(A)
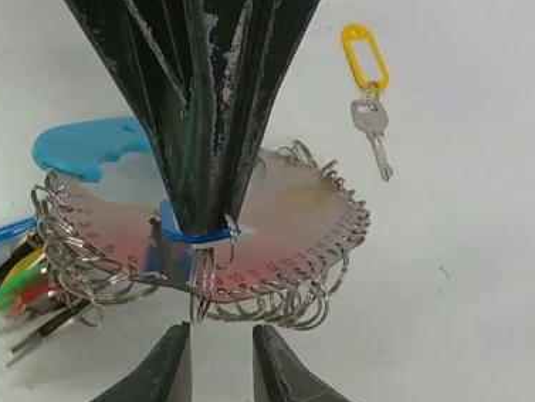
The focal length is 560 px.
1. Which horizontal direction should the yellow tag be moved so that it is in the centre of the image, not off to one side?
Left
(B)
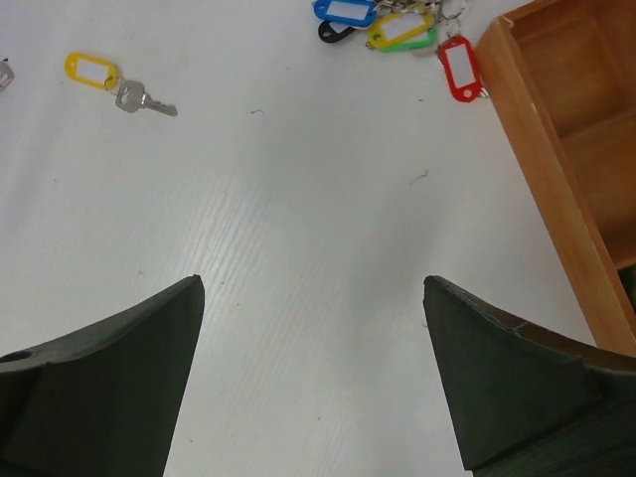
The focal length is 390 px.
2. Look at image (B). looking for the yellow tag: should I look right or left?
Left
